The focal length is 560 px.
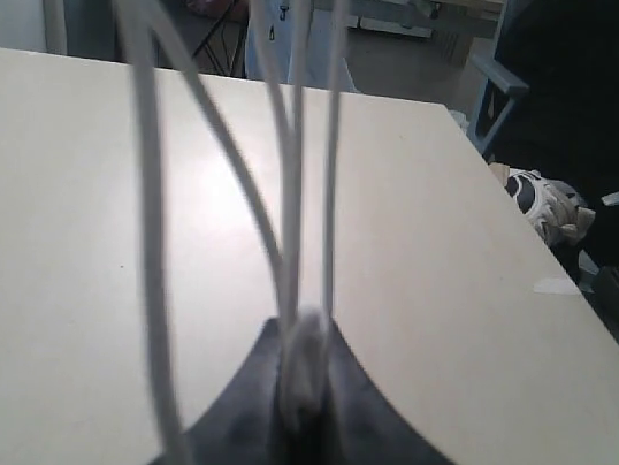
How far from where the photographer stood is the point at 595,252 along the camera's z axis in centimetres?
105.9

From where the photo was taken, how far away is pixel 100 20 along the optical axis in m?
3.014

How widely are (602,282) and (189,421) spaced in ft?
1.159

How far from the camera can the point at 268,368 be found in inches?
3.67

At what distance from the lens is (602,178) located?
41.60 inches

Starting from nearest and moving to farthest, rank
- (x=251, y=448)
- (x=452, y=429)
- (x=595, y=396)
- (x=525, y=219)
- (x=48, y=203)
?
(x=251, y=448) < (x=452, y=429) < (x=595, y=396) < (x=48, y=203) < (x=525, y=219)

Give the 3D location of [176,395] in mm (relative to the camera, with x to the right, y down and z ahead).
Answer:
(-71, 86, 305)

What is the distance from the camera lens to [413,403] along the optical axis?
0.358m

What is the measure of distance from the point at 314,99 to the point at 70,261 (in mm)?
429

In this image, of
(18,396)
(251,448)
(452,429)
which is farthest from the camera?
(452,429)

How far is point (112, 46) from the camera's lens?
107.79 inches

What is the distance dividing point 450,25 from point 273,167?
1.597m

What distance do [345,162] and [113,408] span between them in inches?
14.54

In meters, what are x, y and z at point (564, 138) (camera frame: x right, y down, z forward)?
(0.496, -0.183, 1.113)

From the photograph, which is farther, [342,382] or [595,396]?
[595,396]

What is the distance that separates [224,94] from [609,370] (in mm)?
511

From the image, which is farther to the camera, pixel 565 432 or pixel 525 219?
pixel 525 219

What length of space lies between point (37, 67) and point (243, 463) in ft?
2.365

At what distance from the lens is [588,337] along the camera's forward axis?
1.440ft

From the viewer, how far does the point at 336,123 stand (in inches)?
26.31

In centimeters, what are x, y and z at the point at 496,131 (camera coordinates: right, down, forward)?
(40.8, -22.1, 124.1)

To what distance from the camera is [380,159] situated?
0.632 metres
